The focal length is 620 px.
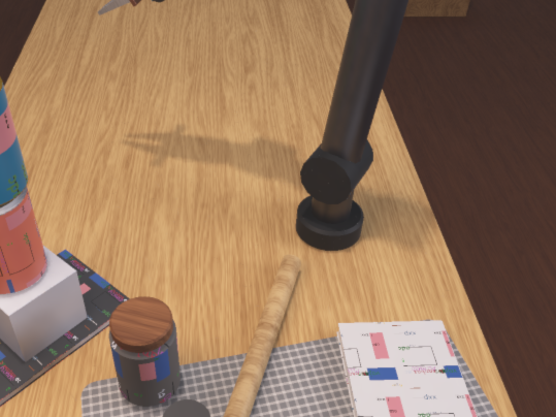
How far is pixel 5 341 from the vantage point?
0.66 m

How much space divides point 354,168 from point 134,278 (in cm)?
30.3

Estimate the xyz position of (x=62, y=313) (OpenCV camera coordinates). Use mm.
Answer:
(-236, 114, 663)

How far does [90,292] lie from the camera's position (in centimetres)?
73.2

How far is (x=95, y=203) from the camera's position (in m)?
0.87

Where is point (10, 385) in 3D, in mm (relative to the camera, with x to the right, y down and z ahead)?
(-279, 185, 628)

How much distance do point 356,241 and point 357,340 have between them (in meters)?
0.17

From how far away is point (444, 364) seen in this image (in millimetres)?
675

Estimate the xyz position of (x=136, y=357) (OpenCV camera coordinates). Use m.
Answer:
(-0.133, 0.140, 0.572)

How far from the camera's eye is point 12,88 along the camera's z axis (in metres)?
1.10

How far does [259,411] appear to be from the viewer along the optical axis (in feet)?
2.09

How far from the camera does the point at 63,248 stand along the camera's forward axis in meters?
0.80

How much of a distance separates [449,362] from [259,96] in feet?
2.02

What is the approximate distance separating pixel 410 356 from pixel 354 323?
0.07 m

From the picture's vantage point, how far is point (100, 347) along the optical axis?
684mm

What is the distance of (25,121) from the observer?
1.02 metres
